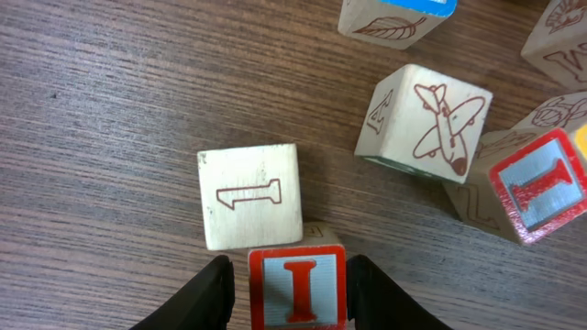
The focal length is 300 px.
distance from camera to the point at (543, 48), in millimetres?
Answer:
114
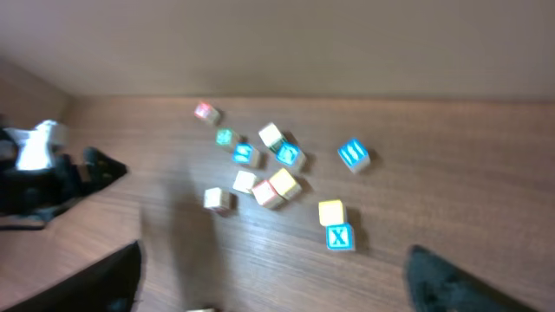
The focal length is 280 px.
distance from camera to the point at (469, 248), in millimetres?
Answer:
317
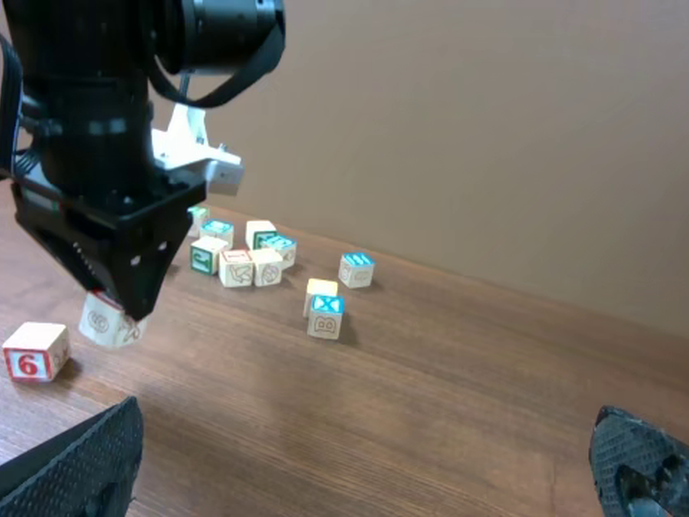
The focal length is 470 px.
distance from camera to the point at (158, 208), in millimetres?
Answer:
253
